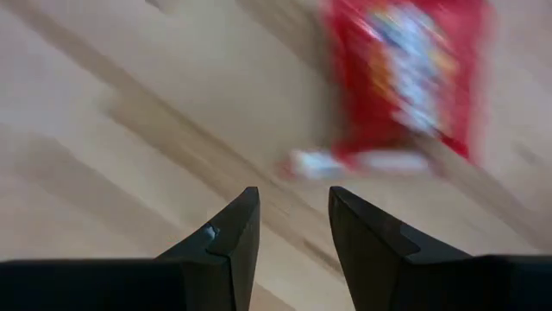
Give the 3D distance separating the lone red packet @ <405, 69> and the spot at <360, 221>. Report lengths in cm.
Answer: 7.1 cm.
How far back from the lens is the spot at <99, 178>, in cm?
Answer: 15.5 cm.
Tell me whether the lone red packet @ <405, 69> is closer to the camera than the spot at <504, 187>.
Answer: Yes.
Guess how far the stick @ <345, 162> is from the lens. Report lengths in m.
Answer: 0.136 m.
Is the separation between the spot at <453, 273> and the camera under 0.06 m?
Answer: Yes.
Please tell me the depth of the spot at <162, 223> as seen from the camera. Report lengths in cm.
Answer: 16.1 cm.
